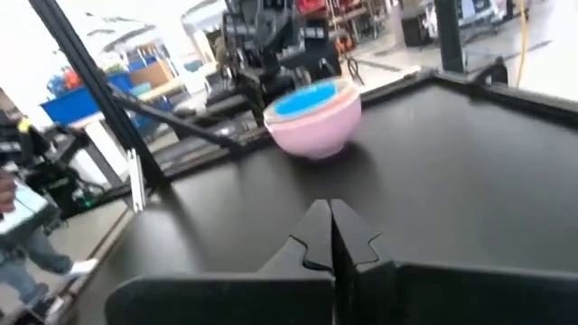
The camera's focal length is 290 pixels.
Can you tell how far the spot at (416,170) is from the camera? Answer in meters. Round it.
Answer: The spot at (416,170) sits about 0.39 m away.
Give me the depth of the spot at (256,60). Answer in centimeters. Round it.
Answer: 62 cm from the camera.
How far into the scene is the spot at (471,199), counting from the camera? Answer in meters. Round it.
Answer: About 0.31 m from the camera.
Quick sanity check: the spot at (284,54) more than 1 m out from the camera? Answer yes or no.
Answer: No.
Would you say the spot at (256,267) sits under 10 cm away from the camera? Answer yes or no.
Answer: No.
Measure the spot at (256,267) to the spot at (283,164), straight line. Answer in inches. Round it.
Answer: Estimated: 10 in.
